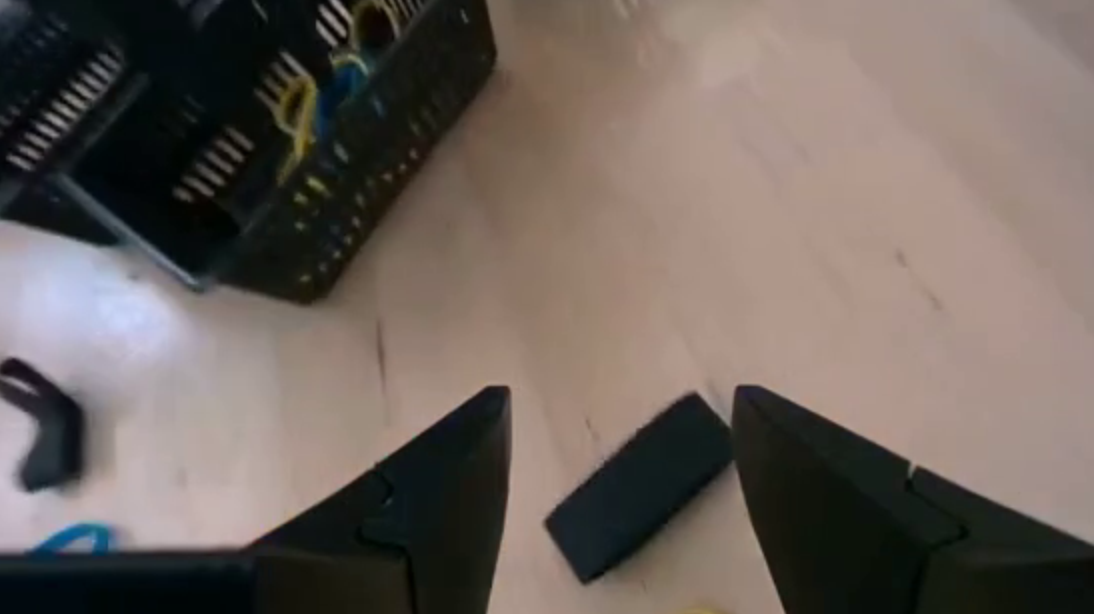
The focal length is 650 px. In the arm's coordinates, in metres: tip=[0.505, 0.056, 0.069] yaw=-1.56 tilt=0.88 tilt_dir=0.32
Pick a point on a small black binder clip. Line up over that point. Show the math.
Small black binder clip: pixel (637, 487)
Spot straight below the gripper: (699, 486)
Offset right in the picture ≈ -0.016 m
Offset up in the picture ≈ 0.000 m
Picture right, in the arm's axes = (cos(yaw), sin(yaw)) = (cos(-1.56), sin(-1.56)) = (0.011, -1.000)
Picture up, in the arm's axes = (-sin(yaw), cos(yaw)) = (1.000, 0.011)
Move = offset right × picture right + offset up × picture up = -0.016 × (0.011, -1.000) + 0.000 × (1.000, 0.011) = (0.000, 0.016) m
Target = tip + move = (0.505, 0.056) + (0.000, 0.016) = (0.505, 0.072) m
Distance to move = √(0.000² + 0.016²) = 0.016 m
Lined up already (within 0.02 m)? 0.016 < 0.02, so yes
